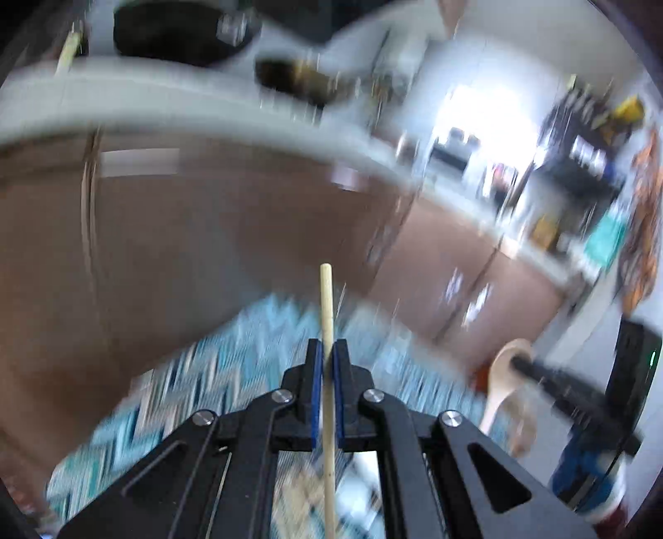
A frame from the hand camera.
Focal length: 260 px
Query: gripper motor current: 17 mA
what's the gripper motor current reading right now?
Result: 17 mA
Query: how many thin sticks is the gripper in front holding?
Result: it's holding one stick.
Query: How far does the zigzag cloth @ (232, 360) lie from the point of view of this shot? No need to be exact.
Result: The zigzag cloth @ (232, 360) sits about 35 centimetres away.
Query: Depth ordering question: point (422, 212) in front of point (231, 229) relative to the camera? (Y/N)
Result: N
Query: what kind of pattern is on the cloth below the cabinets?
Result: a zigzag pattern
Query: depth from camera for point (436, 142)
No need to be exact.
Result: That's 139 centimetres.
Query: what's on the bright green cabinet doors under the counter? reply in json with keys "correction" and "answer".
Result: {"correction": "the cabinet doors are brown, not bright green", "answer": "some of them have shiny metallic handles"}
